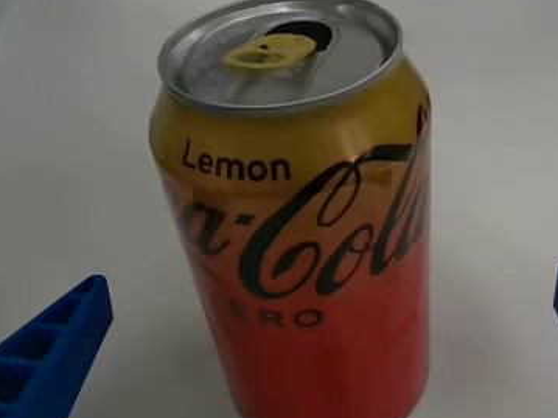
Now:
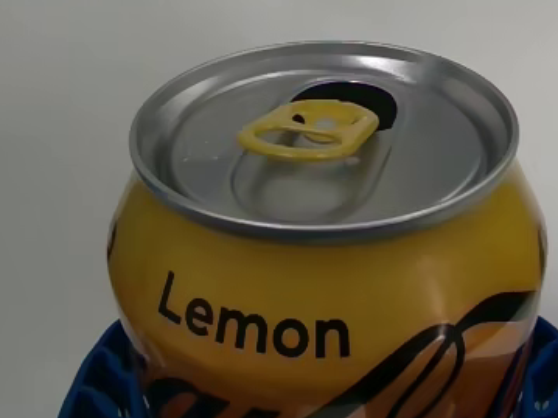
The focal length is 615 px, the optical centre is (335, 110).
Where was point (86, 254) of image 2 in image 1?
hidden
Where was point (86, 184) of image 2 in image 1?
[95, 241]
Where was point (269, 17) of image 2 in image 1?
hidden
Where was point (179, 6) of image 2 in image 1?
hidden
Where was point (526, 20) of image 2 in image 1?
out of view
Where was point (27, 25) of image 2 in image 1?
[73, 96]
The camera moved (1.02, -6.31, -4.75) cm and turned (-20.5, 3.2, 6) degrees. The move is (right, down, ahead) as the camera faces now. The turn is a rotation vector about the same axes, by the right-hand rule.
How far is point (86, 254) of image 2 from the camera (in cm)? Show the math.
Same point in image 1: hidden, so can't triangulate
Depth by eye ≈ 28.2 cm
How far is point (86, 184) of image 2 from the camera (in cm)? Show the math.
Same point in image 1: (95, 241)
Lens distortion: small
Without the rotation = (95, 241) rotated by (20.5, -3.2, -6) degrees = (63, 46)
Disparity in y = 46 - 184 = -138 px
Pixels from centre = 46 - 110 = -64 px
Depth = (focal length * move down - pixels from centre * move ahead) / disparity = (615 * (-6.31) - (-64) * (-4.75)) / (-138) = (-3880.65 - 304) / (-138) = -4184.65 / (-138) = 30.3 cm
